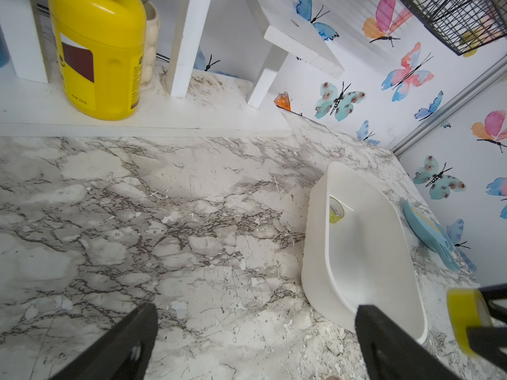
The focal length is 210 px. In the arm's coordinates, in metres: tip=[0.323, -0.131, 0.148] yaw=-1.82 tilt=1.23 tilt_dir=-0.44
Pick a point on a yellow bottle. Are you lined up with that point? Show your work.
Yellow bottle: at (98, 28)
Where the gripper would land if lowered straight down: (183, 351)
Gap right in the image ≈ -0.141 m
Gap up in the image ≈ 0.187 m
Image right, in the arm's axes = (cos(yaw), sin(yaw)) = (cos(-1.82), sin(-1.82)) = (-0.247, -0.969)
Image up, in the arm's axes = (-sin(yaw), cos(yaw)) = (0.969, -0.247)
Move = gap right × image right + gap up × image up = -0.141 × (-0.247, -0.969) + 0.187 × (0.969, -0.247) = (0.216, 0.090) m
New position = tip + move = (0.323, -0.131) + (0.216, 0.090) = (0.539, -0.041) m
Distance to move = √(0.216² + 0.090²) = 0.234 m
Lined up (within 0.02 m)? 0.234 ≥ 0.02, so no
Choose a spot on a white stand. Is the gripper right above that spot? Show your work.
White stand: at (193, 16)
Where the gripper would land if lowered straight down: (183, 351)
Gap right in the image ≈ -0.087 m (measured in the arm's xy plane; from this camera angle, the point appears right of the landing spot)
Gap up in the image ≈ 0.288 m
Image right, in the arm's axes = (cos(yaw), sin(yaw)) = (cos(-1.82), sin(-1.82)) = (-0.247, -0.969)
Image up, in the arm's axes = (-sin(yaw), cos(yaw)) = (0.969, -0.247)
Move = gap right × image right + gap up × image up = -0.087 × (-0.247, -0.969) + 0.288 × (0.969, -0.247) = (0.301, 0.013) m
New position = tip + move = (0.323, -0.131) + (0.301, 0.013) = (0.624, -0.118) m
Distance to move = √(0.301² + 0.013²) = 0.301 m
Lined up (within 0.02 m)? 0.301 ≥ 0.02, so no
